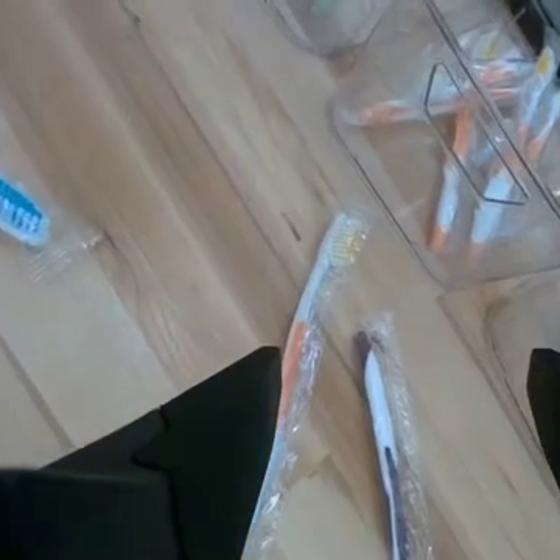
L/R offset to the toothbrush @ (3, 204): Left by 14 centimetres.
